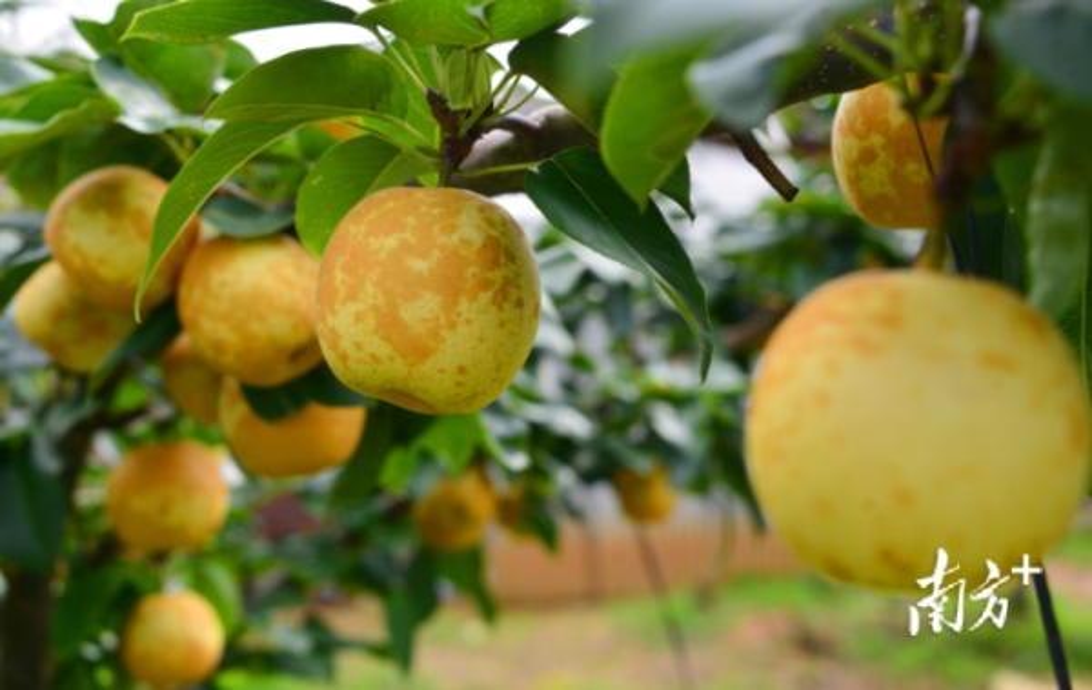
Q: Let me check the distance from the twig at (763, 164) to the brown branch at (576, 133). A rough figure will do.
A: ~11 cm
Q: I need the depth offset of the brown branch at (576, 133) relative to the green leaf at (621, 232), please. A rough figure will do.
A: ~8 cm
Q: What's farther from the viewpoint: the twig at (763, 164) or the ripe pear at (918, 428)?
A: the twig
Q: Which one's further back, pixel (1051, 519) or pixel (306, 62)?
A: pixel (306, 62)
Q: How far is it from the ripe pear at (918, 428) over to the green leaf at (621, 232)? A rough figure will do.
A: ~16 cm
